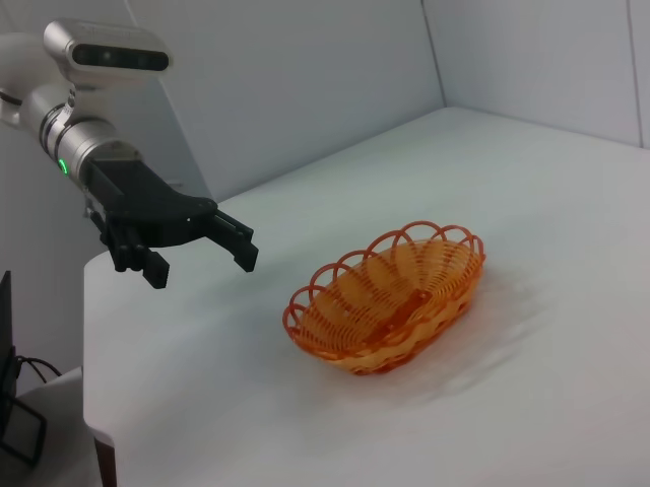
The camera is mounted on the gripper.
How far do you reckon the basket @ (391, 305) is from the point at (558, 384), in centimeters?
16 centimeters
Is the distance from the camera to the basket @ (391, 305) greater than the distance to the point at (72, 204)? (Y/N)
N
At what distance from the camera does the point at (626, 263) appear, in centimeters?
47 centimeters
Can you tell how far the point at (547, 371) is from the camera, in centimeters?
40 centimeters
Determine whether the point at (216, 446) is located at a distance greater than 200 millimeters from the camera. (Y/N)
Y
